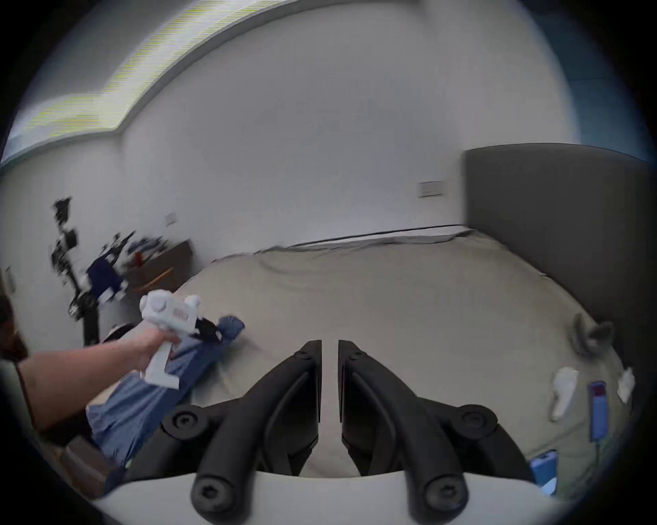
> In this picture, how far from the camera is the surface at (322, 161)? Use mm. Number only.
1128
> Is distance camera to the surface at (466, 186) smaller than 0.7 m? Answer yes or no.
no
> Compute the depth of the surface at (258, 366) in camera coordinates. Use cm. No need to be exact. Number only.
46
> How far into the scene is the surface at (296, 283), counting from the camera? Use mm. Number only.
869
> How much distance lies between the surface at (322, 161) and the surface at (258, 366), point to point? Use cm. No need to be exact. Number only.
115
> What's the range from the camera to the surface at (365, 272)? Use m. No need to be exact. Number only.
0.83
